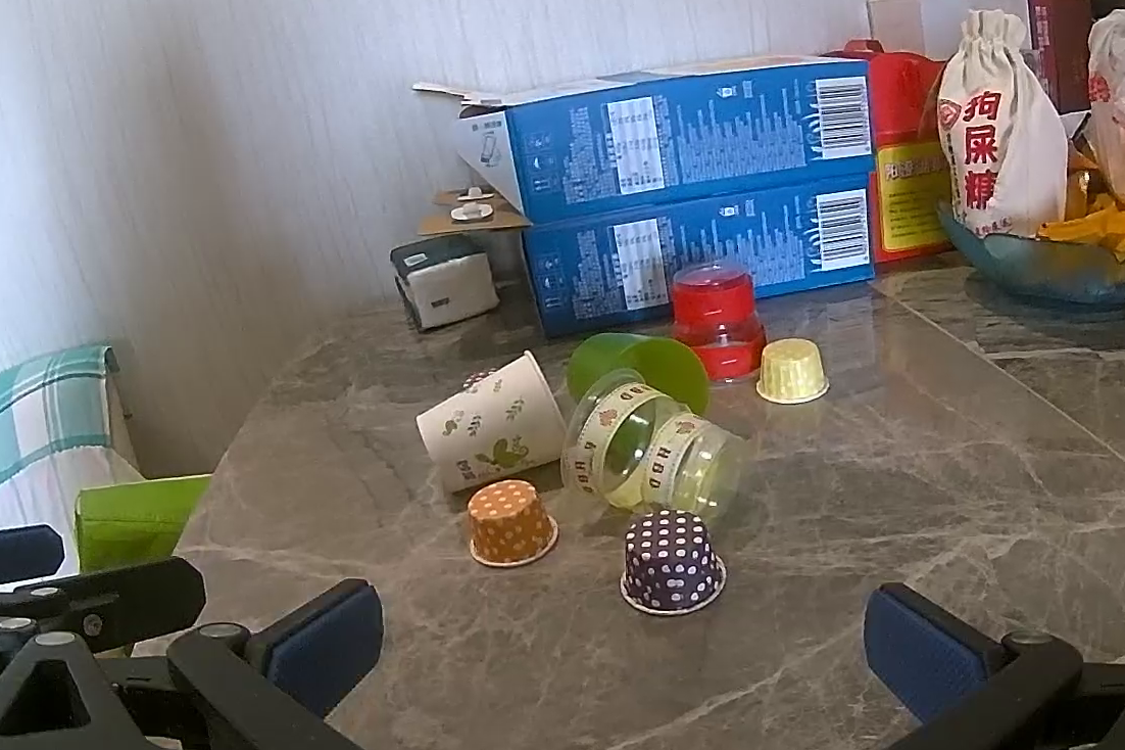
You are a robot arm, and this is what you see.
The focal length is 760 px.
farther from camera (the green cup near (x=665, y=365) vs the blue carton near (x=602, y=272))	The blue carton.
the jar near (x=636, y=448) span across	2.4 inches.
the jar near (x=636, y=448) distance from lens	15.2 inches.
